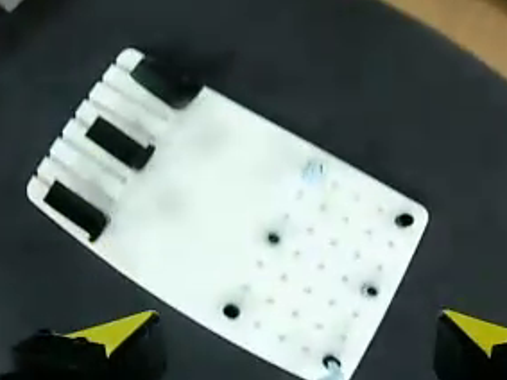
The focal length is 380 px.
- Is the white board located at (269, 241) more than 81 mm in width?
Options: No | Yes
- Yes
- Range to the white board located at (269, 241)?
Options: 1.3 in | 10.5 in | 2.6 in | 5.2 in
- 10.5 in
